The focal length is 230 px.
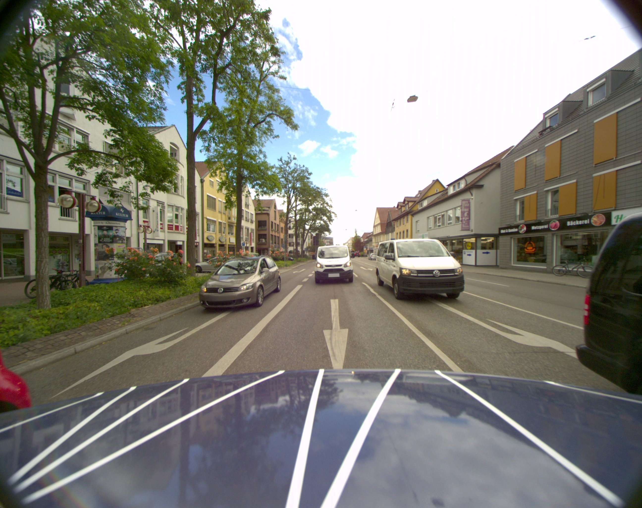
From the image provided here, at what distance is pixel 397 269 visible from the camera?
6814 mm

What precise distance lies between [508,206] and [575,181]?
500 cm

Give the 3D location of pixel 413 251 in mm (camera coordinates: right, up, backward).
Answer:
(4094, 219, -10099)

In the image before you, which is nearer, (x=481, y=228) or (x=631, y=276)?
(x=631, y=276)

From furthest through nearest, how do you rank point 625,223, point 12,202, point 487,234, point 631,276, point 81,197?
1. point 487,234
2. point 12,202
3. point 625,223
4. point 81,197
5. point 631,276

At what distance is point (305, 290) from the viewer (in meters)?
10.2

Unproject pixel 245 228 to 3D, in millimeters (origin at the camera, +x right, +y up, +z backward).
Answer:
(-15397, 5692, -45246)

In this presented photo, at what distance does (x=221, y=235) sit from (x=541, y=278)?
36699 mm

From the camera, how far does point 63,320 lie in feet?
15.5

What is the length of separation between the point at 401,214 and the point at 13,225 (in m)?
48.0

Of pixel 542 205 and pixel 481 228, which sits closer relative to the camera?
pixel 542 205

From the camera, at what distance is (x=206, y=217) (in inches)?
1229

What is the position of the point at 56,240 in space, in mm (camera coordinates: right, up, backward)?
(-21265, 1309, -18033)

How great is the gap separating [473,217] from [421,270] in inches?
822

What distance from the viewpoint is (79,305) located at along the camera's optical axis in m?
5.80

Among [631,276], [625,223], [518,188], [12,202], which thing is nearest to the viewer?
[631,276]

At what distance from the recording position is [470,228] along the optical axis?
22.5m

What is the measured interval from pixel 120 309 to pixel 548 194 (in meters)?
22.4

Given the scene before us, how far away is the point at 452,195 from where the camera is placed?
2556cm

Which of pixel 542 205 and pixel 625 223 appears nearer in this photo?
pixel 625 223

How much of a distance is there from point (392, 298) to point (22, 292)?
16502mm

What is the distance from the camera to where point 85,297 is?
6335mm

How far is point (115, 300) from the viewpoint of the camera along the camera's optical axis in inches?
241
